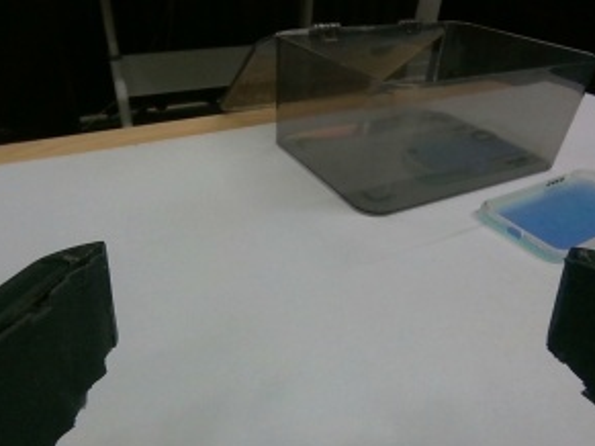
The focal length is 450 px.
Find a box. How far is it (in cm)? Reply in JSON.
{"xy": [426, 107], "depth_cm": 29.4}
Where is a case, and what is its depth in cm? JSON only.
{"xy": [581, 209], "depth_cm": 35.8}
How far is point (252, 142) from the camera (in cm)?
43.7
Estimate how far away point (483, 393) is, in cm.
21.3
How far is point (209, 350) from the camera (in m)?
0.227
